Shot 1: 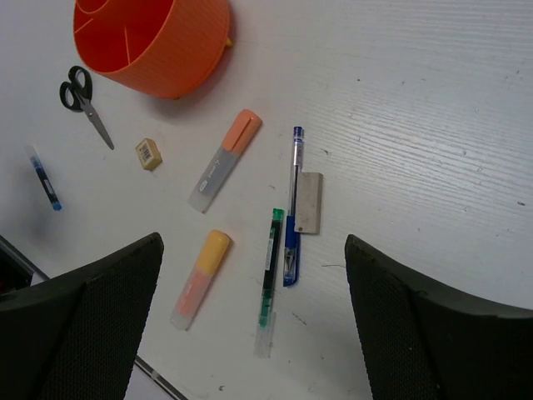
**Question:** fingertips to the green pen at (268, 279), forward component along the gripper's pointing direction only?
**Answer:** 5.9 centimeters.

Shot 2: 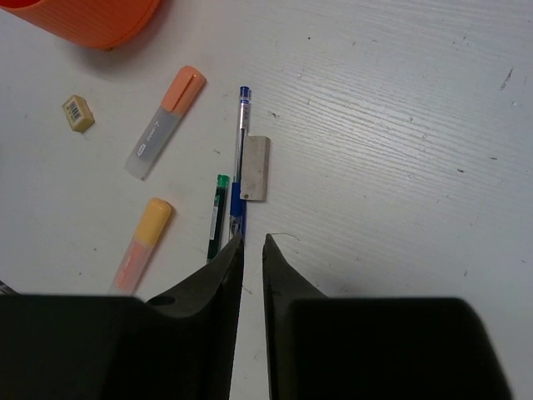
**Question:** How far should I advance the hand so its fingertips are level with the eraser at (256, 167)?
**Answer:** 11.8 centimeters.

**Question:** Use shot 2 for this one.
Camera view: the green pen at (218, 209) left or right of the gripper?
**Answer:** Left.

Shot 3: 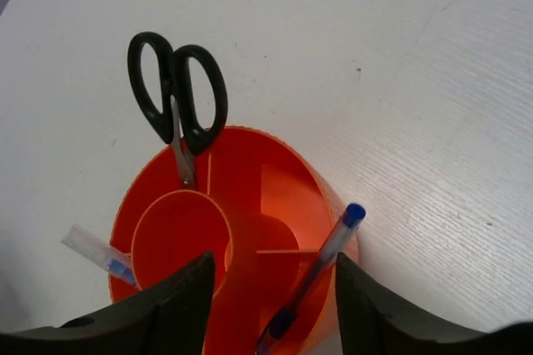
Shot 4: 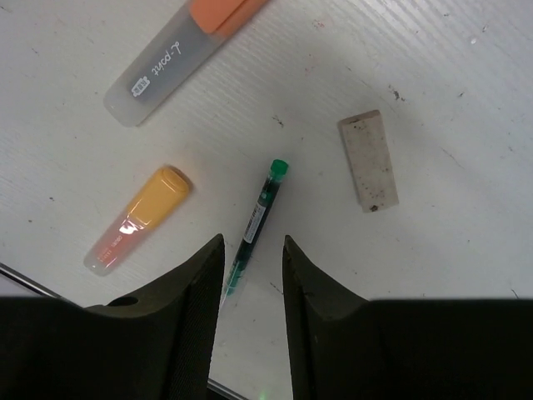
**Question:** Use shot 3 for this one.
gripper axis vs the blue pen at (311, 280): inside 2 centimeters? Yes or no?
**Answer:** No.

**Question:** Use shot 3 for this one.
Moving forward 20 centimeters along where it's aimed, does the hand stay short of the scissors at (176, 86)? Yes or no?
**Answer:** No.

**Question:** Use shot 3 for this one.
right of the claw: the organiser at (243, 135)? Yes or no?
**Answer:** No.

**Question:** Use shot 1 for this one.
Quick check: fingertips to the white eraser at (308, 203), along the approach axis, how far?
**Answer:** 10.5 centimeters.

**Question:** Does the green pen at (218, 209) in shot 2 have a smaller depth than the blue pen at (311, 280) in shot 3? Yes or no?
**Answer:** No.

